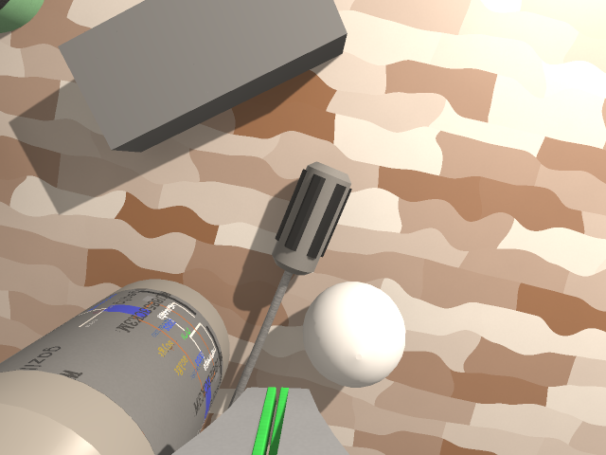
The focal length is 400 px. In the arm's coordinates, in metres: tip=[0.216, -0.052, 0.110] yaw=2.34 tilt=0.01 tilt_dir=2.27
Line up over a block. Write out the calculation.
Block: at (194, 61)
Going straight down, the gripper lands at: (296, 282)
Offset right in the picture: about -0.037 m
Offset up in the picture: about 0.093 m
Picture right, in the arm's axes = (cos(yaw), sin(yaw)) = (cos(2.34), sin(2.34)) = (-0.696, 0.718)
Picture up, in the arm's axes = (-sin(yaw), cos(yaw)) = (-0.718, -0.696)
Move = offset right * picture right + offset up * picture up = -0.037 * (-0.696, 0.718) + 0.093 * (-0.718, -0.696) = (-0.041, -0.091) m
New position = tip + move = (0.216, -0.052) + (-0.041, -0.091) = (0.175, -0.143) m
Length of the move = sqrt((-0.041)^2 + (-0.091)^2) = 0.100 m
Already lined up (within 0.02 m)? 0.100 >= 0.02, so no
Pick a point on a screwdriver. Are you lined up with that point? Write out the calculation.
Screwdriver: at (302, 239)
Going straight down, the gripper lands at: (296, 282)
Offset right in the picture: about 0.003 m
Offset up in the picture: about 0.025 m
Picture right, in the arm's axes = (cos(yaw), sin(yaw)) = (cos(2.34), sin(2.34)) = (-0.696, 0.718)
Picture up, in the arm's axes = (-sin(yaw), cos(yaw)) = (-0.718, -0.696)
Move = offset right * picture right + offset up * picture up = 0.003 * (-0.696, 0.718) + 0.025 * (-0.718, -0.696) = (-0.020, -0.015) m
New position = tip + move = (0.216, -0.052) + (-0.020, -0.015) = (0.196, -0.067) m
Length of the move = sqrt((-0.020)^2 + (-0.015)^2) = 0.025 m
Lined up (within 0.02 m)? 0.025 >= 0.02, so no
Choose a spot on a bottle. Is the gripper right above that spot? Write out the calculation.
Bottle: at (117, 376)
Going straight down, the gripper lands at: (296, 282)
Offset right in the picture: about -0.047 m
Offset up in the picture: about -0.004 m
Picture right, in the arm's axes = (cos(yaw), sin(yaw)) = (cos(2.34), sin(2.34)) = (-0.696, 0.718)
Picture up, in the arm's axes = (-sin(yaw), cos(yaw)) = (-0.718, -0.696)
Move = offset right * picture right + offset up * picture up = -0.047 * (-0.696, 0.718) + (-0.004) * (-0.718, -0.696) = (0.036, -0.031) m
New position = tip + move = (0.216, -0.052) + (0.036, -0.031) = (0.252, -0.083) m
Length of the move = sqrt(0.036^2 + (-0.031)^2) = 0.048 m
Lined up (within 0.02 m)? 0.048 >= 0.02, so no
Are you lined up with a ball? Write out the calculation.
Ball: at (354, 334)
Going straight down, the gripper lands at: (296, 282)
Offset right in the picture: about 0.023 m
Offset up in the picture: about -0.007 m
Picture right, in the arm's axes = (cos(yaw), sin(yaw)) = (cos(2.34), sin(2.34)) = (-0.696, 0.718)
Picture up, in the arm's axes = (-sin(yaw), cos(yaw)) = (-0.718, -0.696)
Move = offset right * picture right + offset up * picture up = 0.023 * (-0.696, 0.718) + (-0.007) * (-0.718, -0.696) = (-0.011, 0.021) m
New position = tip + move = (0.216, -0.052) + (-0.011, 0.021) = (0.205, -0.031) m
Length of the move = sqrt((-0.011)^2 + 0.021^2) = 0.024 m
Lined up (within 0.02 m)? 0.024 >= 0.02, so no
